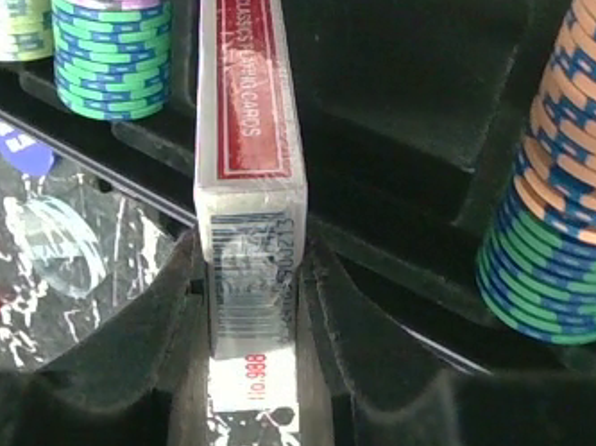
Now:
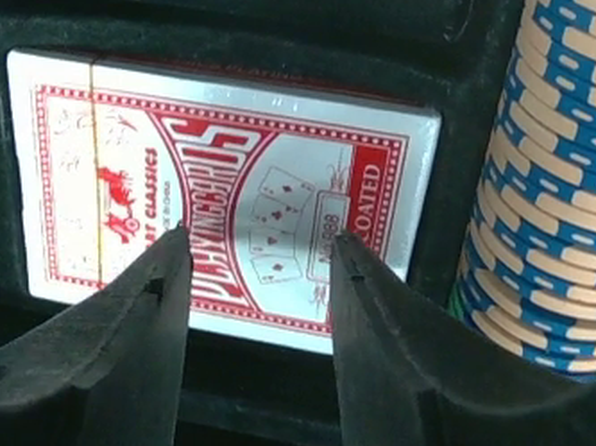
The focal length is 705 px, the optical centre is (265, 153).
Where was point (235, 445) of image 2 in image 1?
hidden
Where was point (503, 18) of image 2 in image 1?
out of view
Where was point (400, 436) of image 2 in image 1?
on the gripper
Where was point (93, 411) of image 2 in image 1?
on the gripper
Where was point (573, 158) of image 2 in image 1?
out of view
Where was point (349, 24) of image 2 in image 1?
out of view
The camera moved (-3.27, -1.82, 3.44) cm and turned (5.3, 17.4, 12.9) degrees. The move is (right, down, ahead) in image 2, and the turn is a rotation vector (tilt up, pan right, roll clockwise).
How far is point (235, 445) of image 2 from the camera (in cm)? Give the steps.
Match in image 1: hidden, so can't triangulate
Depth by eye ~ 16.2 cm
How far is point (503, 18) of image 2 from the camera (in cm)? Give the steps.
Match in image 1: out of view, so can't triangulate
Depth by eye ~ 12.4 cm
